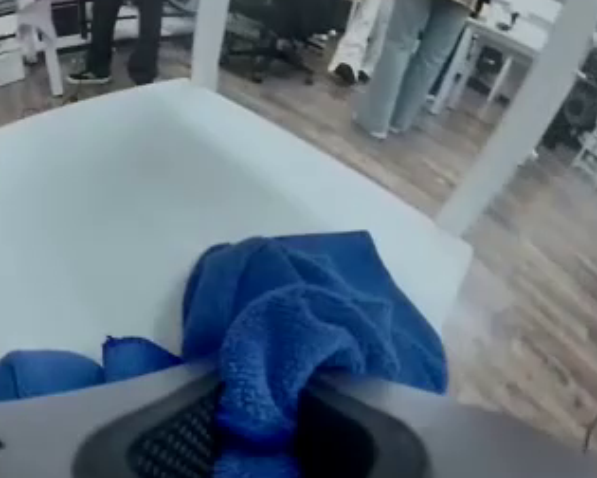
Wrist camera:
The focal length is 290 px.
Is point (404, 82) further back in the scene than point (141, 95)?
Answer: Yes
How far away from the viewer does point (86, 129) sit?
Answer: Around 21.1 cm
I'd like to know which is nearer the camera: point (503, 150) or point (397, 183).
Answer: Point (503, 150)
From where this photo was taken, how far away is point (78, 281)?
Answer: Around 12.7 cm
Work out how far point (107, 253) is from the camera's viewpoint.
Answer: Around 14.3 cm
